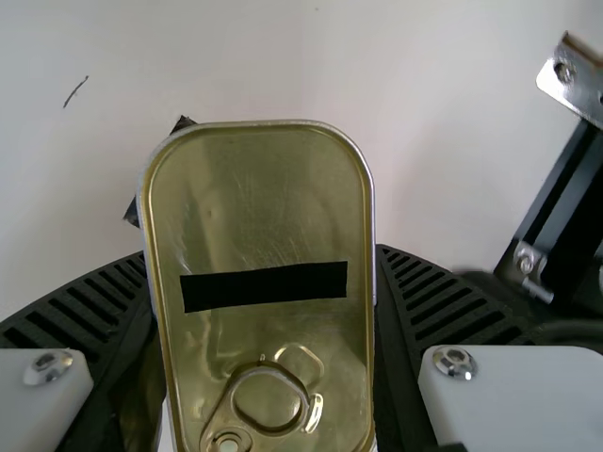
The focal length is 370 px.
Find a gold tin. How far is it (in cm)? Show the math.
Pixel: (254, 207)
Edges: (150, 288), (373, 285)
Apparent span = √((373 − 150)² + (288 − 285)²) = 223 px
Physical span ≈ 5.8 cm
Distance from the camera = focal length × physical span / apparent span = 370 × 5.8 / 223 = 9.6 cm
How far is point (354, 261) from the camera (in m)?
0.10
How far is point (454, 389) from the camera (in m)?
0.06
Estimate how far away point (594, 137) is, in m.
0.24
